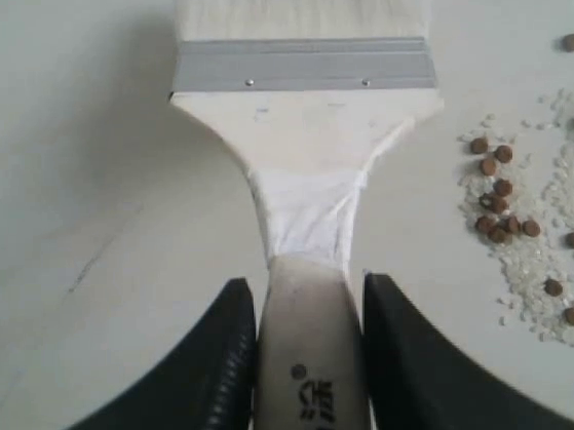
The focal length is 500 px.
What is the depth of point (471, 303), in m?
0.238
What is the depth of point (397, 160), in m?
0.235
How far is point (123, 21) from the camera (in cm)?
24.4
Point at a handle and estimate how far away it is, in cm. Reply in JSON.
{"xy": [311, 396], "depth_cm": 8.9}
